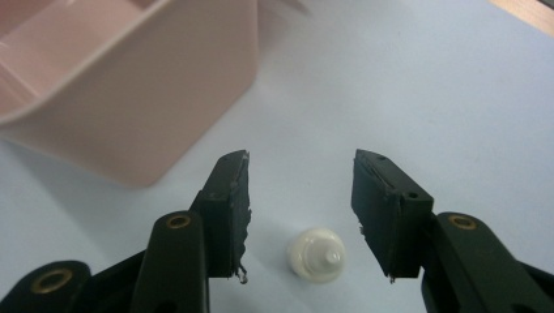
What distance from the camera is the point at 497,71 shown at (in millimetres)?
260

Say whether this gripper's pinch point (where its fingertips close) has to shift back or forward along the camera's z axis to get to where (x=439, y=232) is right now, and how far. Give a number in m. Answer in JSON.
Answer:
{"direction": "back", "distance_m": 0.047}

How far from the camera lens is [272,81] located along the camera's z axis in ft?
0.820

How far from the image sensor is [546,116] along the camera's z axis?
24.6 centimetres

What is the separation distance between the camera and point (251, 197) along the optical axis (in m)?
0.218

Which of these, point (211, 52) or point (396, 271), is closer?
point (396, 271)

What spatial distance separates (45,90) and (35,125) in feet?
0.581

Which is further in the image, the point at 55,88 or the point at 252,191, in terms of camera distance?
the point at 252,191

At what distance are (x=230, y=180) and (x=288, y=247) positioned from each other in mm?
140

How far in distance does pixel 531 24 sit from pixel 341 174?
0.934 ft

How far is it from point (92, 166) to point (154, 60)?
0.074 m

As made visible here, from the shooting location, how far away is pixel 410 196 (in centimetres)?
7.3

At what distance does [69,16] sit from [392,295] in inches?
14.34

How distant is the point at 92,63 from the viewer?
0.105 metres

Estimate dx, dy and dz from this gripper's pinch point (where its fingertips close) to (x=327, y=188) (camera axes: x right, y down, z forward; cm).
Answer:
(3.1, 1.9, 10.9)

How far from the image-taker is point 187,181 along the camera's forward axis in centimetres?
22.0

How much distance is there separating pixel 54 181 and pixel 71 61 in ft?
0.356

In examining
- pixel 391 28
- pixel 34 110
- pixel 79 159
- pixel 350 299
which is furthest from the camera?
pixel 391 28

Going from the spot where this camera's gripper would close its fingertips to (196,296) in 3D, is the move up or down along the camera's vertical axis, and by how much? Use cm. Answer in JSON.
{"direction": "down", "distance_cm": 1.8}

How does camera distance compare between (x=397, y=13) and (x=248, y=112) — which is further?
(x=397, y=13)

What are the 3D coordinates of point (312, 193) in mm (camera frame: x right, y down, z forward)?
(28, 29, 220)

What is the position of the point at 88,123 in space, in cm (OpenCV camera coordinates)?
(-8.3, -1.5, 12.5)

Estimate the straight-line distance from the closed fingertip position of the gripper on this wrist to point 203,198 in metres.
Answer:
0.048

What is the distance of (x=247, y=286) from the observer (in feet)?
0.651

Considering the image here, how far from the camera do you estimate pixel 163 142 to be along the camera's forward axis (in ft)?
0.621

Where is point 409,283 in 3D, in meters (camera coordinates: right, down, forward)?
(0.095, 0.091, 0.201)

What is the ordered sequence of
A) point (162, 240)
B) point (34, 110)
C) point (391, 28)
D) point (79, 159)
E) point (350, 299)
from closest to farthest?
point (162, 240)
point (34, 110)
point (79, 159)
point (350, 299)
point (391, 28)
